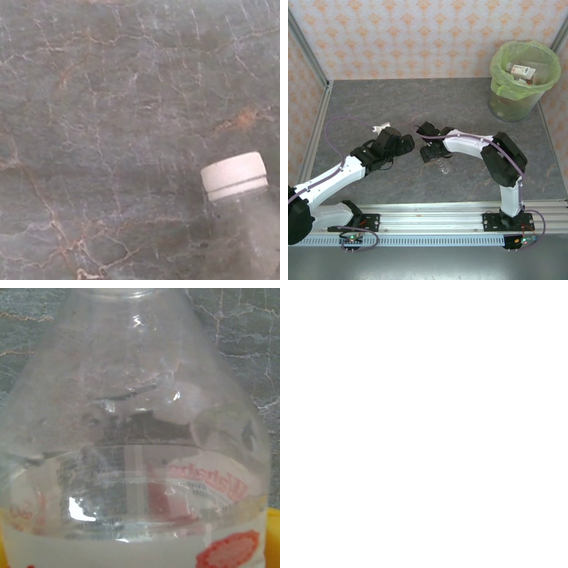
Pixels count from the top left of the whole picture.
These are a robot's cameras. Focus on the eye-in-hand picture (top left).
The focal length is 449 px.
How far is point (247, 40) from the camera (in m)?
0.306
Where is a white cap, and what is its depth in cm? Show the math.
Location: (234, 174)
Endpoints: (203, 184), (264, 167)
Apparent size = √((264 − 203)² + (184 − 167)²) = 63 px
Actual size ≈ 3.2 cm
Distance = focal length × actual size ÷ apparent size = 449 × 3.2 ÷ 63 = 22.8 cm
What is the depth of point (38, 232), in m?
0.223
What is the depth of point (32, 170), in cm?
22.8
